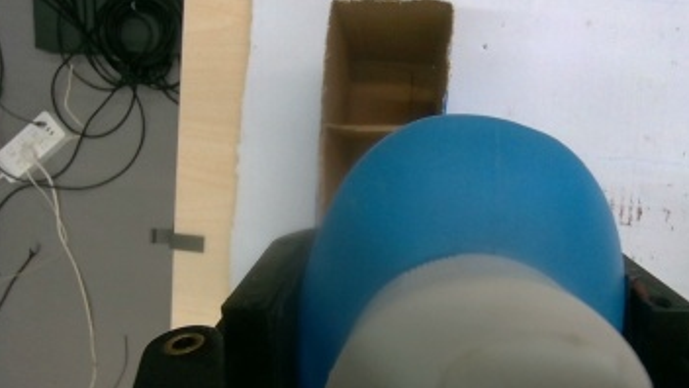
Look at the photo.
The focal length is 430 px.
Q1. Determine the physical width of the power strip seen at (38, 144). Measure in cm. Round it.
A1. 10 cm

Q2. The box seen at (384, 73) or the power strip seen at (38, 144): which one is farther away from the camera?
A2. the power strip

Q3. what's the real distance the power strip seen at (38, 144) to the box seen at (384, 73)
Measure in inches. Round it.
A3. 47 in

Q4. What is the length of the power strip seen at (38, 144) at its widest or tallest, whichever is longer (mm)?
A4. 217 mm

